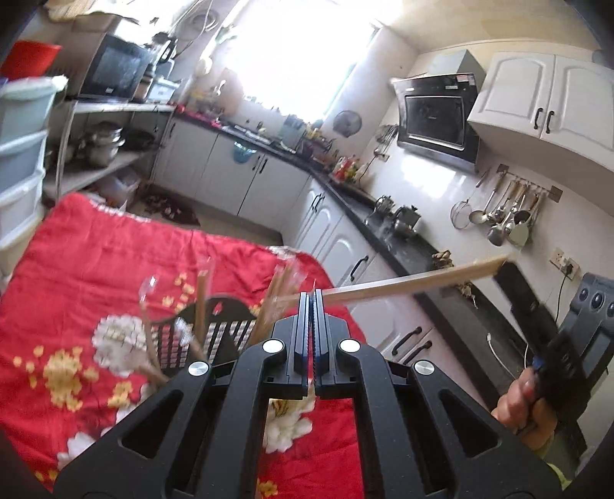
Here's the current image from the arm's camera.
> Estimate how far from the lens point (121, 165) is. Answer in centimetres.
The camera is separated from point (121, 165) by 99.7 centimetres.
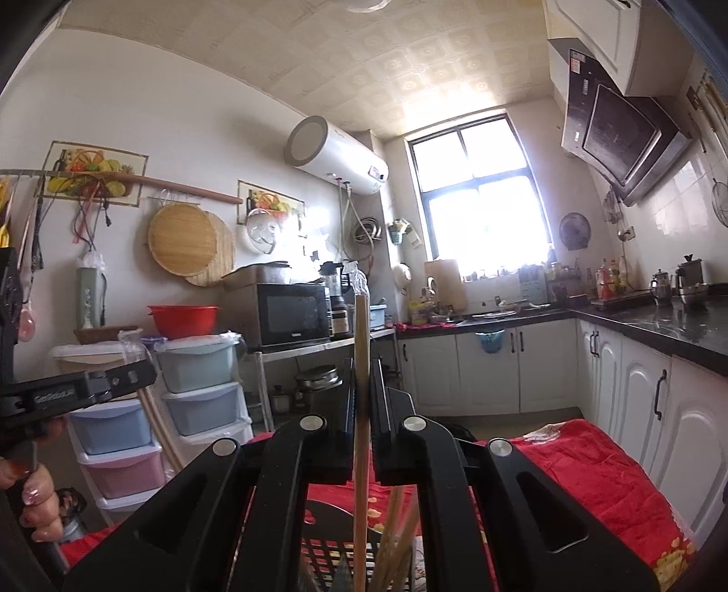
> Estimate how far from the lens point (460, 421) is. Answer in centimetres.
The camera is separated from point (460, 421) by 175.9 centimetres.
